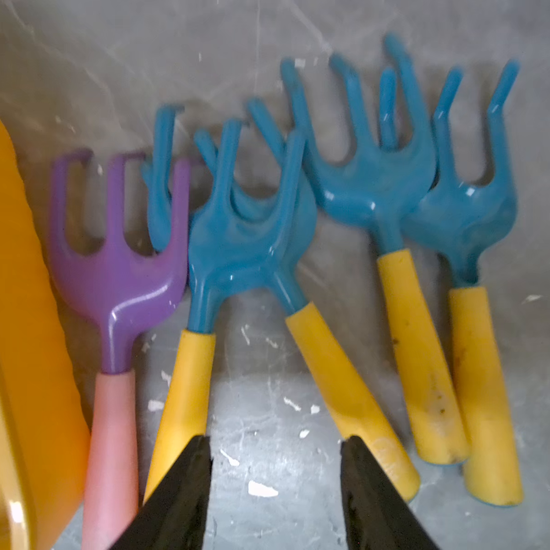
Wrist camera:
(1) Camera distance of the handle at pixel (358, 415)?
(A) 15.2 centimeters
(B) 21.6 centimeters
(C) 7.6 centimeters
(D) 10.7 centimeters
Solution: A
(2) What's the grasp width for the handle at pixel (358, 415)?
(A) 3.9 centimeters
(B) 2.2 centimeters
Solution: B
